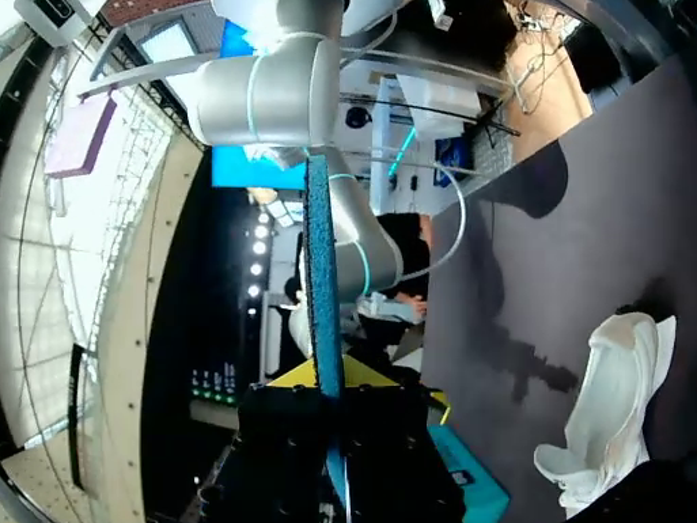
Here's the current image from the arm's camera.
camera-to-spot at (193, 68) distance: 4.5 ft.
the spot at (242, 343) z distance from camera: 18.0 ft.
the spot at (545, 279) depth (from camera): 1.3 ft.
